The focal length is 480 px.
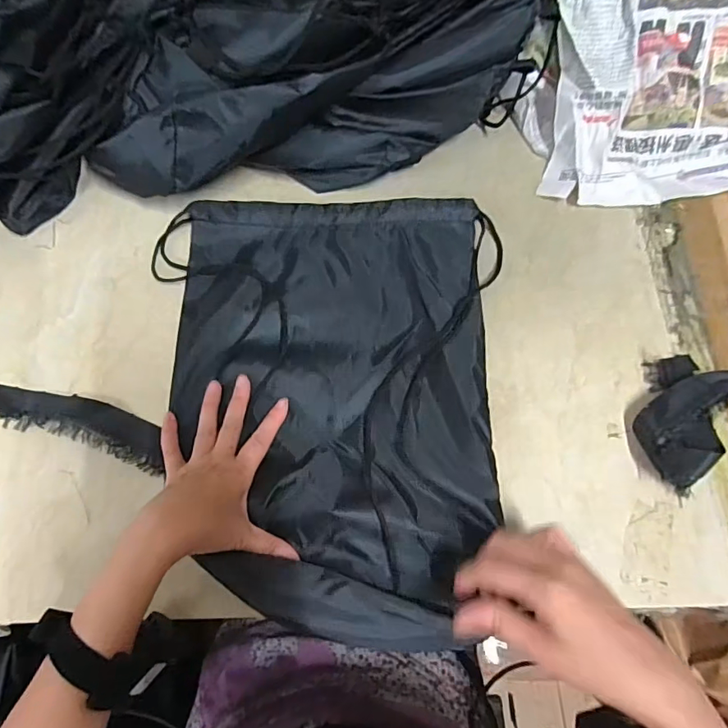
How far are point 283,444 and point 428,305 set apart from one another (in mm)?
184

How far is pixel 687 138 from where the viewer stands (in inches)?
20.86

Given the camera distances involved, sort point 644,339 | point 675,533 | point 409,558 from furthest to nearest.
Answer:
point 644,339 → point 675,533 → point 409,558

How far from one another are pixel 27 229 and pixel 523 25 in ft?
1.607

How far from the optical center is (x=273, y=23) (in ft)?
1.358

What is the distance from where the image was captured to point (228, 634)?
1.698ft

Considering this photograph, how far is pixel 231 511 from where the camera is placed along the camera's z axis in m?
0.340

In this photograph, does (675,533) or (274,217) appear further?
(274,217)

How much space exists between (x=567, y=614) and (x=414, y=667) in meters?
0.241

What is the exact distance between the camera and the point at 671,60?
51.0 cm

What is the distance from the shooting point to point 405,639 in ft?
1.107

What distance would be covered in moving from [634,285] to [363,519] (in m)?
0.347

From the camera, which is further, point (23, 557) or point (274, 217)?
point (274, 217)

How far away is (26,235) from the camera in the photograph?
460 mm

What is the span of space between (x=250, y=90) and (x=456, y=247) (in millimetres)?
224

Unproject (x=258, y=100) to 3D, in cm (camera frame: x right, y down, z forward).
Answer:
(-9.0, -21.2, 41.1)

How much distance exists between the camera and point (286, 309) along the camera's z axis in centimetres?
45.0

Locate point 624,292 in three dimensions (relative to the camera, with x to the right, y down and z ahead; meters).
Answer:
(0.241, -0.063, 0.495)

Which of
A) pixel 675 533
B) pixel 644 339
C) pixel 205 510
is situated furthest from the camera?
pixel 644 339

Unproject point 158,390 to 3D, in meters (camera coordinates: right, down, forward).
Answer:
(-0.185, 0.024, 0.409)

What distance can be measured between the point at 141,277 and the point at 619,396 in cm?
45.5

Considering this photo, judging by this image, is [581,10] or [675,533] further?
[581,10]

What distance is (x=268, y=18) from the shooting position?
0.414m
